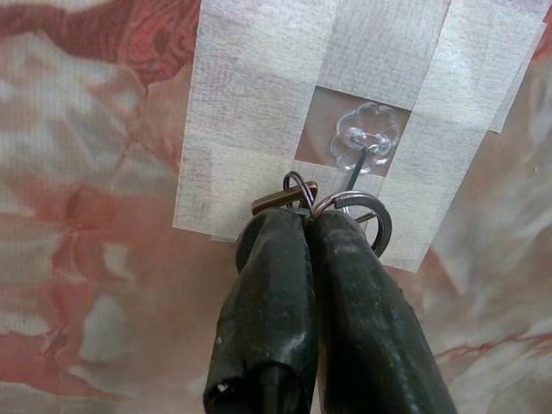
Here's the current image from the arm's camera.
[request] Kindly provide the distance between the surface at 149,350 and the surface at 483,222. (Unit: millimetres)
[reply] 154
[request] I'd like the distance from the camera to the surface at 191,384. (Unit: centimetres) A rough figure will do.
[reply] 16
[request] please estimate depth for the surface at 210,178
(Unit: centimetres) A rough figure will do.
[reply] 12
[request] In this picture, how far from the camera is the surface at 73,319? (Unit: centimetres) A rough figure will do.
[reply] 14
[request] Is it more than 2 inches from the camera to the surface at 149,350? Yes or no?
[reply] yes
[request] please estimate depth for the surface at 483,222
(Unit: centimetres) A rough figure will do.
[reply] 15
